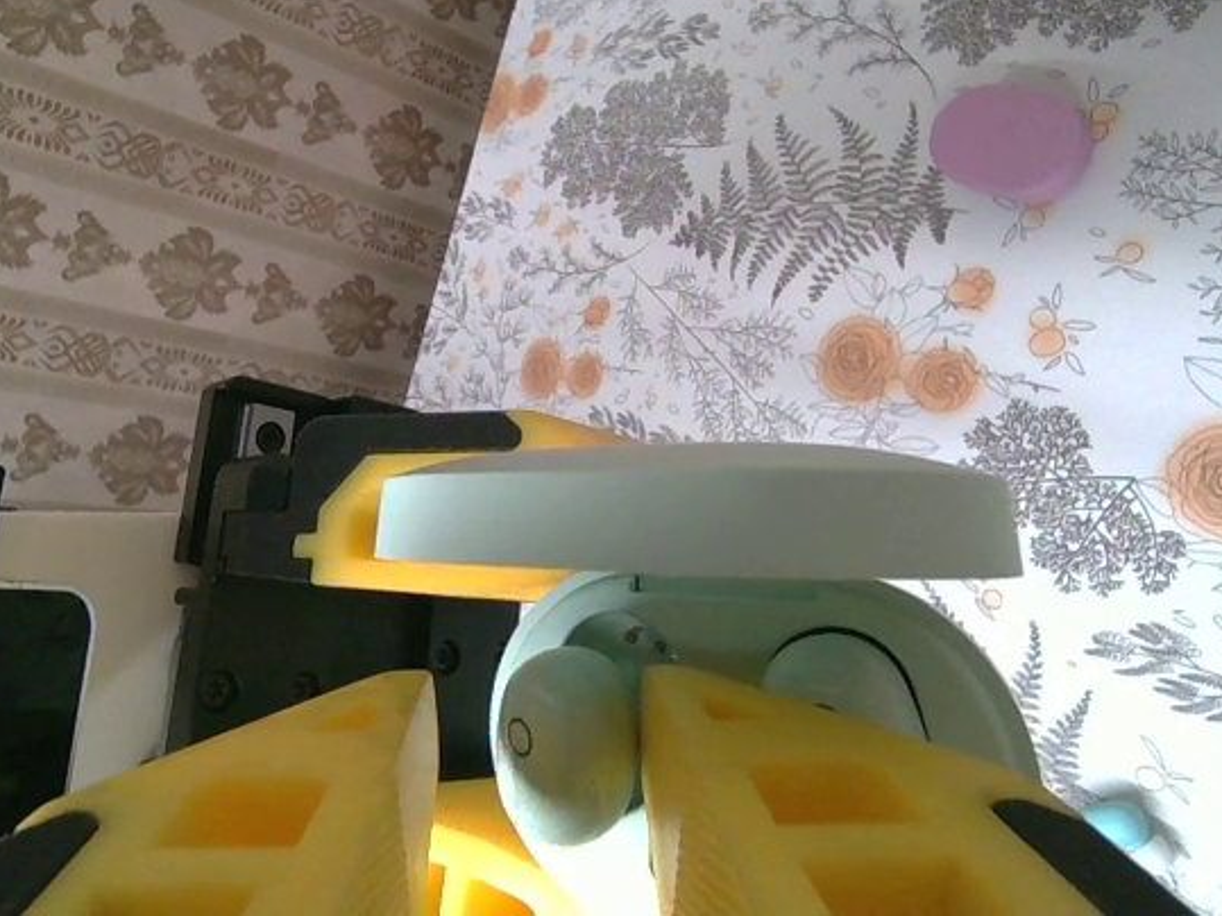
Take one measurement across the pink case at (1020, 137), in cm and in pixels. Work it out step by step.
Physical span ≈ 6.0 cm
Edges: (939, 112), (1091, 159)
Span in pixels = √((1091 - 939)² + (159 - 112)²) = 159 px
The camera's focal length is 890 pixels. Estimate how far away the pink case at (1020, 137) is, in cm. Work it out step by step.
Distance from the camera = focal length × physical span / span in pixels = 890 × 6.0 / 159 = 33.6 cm
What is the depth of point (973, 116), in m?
0.357
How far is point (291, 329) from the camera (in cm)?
69.6
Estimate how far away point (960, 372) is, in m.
0.367
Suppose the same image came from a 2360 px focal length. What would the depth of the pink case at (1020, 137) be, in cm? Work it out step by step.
Distance from the camera = focal length × physical span / span in pixels = 2360 × 6.0 / 159 = 89.1 cm
